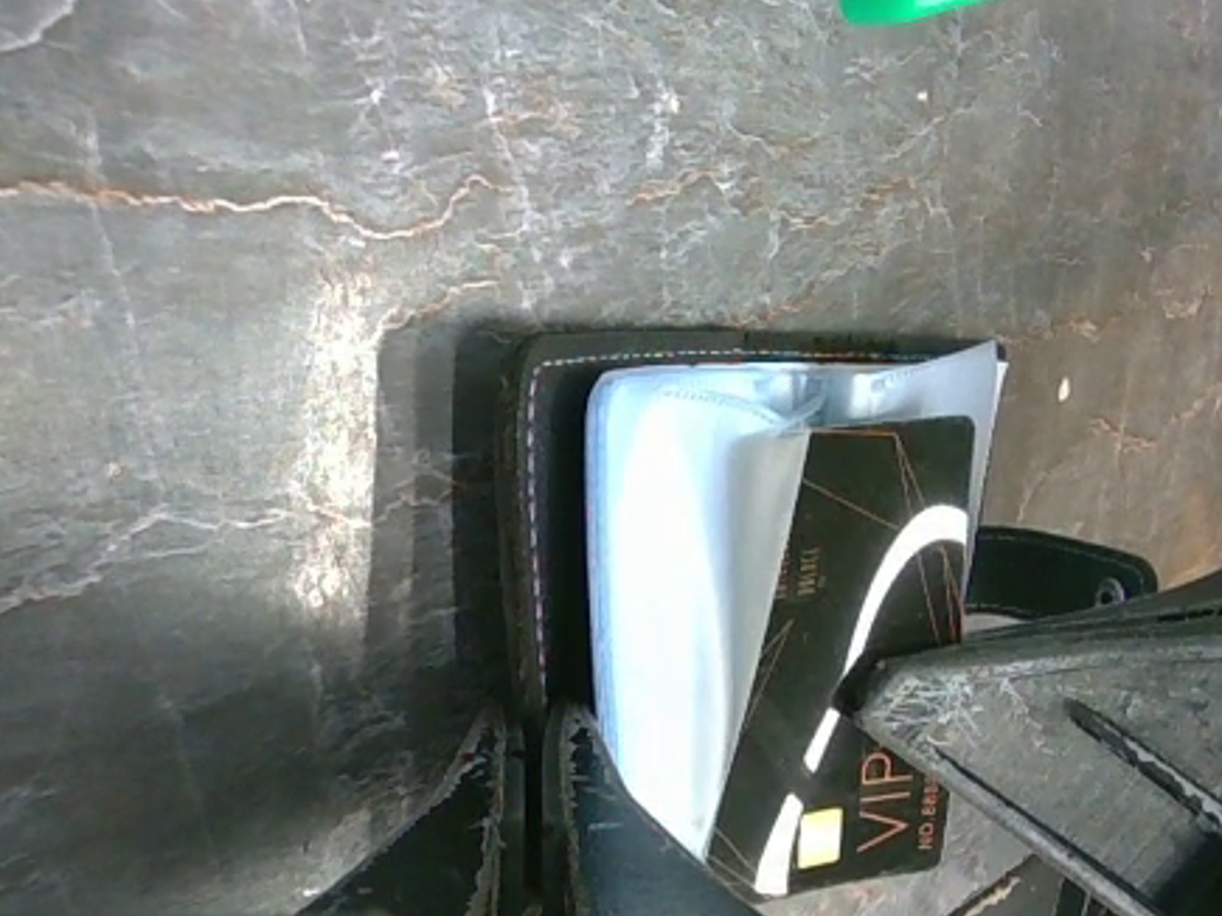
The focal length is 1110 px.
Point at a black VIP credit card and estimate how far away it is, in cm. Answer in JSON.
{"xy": [824, 807], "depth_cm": 19.5}
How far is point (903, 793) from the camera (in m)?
0.204
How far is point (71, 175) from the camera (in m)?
0.095
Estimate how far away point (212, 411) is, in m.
0.110
